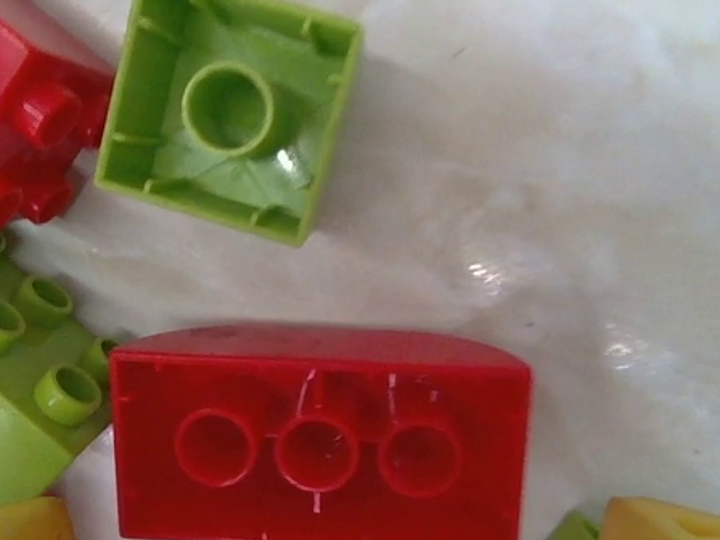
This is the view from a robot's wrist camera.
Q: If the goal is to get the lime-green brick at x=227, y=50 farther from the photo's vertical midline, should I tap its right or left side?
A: right
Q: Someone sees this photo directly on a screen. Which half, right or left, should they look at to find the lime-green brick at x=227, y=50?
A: left
